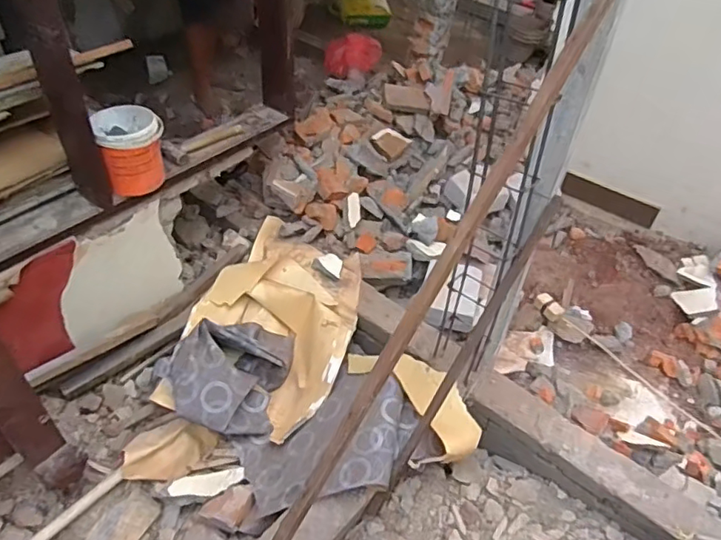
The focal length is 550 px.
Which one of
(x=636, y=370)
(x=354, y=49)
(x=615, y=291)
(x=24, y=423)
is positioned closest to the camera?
(x=24, y=423)

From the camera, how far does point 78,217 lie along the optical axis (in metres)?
1.523

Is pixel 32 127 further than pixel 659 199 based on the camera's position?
No

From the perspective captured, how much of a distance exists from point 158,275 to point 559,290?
5.003ft

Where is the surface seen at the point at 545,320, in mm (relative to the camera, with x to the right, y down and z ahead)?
(686, 188, 2049)

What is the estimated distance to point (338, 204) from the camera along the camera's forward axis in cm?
214.6

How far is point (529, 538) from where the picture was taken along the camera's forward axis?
4.988ft

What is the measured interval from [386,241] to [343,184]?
11.07 inches

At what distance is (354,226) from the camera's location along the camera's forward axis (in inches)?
85.37

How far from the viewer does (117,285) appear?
1.716 m

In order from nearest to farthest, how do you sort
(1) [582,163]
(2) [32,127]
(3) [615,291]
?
(2) [32,127] < (3) [615,291] < (1) [582,163]

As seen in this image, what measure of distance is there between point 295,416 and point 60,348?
0.723m

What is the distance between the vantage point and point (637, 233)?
2.457 metres

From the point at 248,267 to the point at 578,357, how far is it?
1234mm

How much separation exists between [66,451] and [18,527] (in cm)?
25.2

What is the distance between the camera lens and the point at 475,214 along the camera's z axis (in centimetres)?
91.5

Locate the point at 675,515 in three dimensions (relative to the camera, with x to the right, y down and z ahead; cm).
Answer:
(82.7, 64.4, 144.8)

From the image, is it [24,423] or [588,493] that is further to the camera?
[588,493]

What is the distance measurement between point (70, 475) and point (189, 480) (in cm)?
29.2

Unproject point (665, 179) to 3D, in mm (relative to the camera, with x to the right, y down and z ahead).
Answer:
(1264, -376, 2288)

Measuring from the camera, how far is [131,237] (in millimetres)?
1673

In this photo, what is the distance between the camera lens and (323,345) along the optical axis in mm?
1803

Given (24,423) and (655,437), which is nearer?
(24,423)
